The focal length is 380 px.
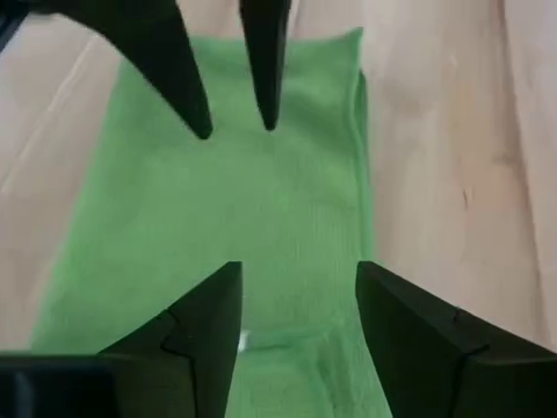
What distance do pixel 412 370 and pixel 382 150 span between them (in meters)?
0.145

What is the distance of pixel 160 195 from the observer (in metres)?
0.193

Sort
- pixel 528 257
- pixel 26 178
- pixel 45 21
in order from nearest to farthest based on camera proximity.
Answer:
1. pixel 528 257
2. pixel 26 178
3. pixel 45 21

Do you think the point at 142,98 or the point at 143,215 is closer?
the point at 143,215

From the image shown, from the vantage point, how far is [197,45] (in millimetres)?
242

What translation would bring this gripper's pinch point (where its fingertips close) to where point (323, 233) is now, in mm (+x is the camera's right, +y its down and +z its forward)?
(13, -7, 71)

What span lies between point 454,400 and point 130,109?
21.6 centimetres

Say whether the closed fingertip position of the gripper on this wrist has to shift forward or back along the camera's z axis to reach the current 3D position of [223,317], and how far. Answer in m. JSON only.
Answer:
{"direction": "back", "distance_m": 0.033}

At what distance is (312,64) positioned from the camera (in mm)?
232

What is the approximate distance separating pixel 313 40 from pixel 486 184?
136mm

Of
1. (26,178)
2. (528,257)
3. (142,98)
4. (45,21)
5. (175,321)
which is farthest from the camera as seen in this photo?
(45,21)

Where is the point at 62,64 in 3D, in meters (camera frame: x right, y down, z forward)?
(-0.140, -0.093, 0.240)

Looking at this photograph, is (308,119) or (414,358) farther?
(308,119)

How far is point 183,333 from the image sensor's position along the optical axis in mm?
64

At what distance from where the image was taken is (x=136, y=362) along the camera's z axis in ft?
0.125

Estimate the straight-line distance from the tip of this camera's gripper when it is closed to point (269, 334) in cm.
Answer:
6.2

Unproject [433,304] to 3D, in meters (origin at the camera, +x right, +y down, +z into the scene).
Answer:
(0.032, 0.020, 0.078)

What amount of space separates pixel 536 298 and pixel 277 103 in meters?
0.140

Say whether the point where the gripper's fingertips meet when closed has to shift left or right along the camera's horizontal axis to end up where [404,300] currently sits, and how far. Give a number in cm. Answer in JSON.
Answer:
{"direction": "right", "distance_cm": 1.8}

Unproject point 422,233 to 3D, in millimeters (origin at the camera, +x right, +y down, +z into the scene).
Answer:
(68, 12, 180)

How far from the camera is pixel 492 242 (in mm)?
178

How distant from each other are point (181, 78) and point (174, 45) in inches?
0.49

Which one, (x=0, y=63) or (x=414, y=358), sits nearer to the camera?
(x=414, y=358)

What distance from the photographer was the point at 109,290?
17.1 centimetres

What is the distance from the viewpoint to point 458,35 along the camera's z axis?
9.51 inches

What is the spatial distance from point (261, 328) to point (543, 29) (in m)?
0.253

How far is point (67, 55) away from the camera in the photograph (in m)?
0.244
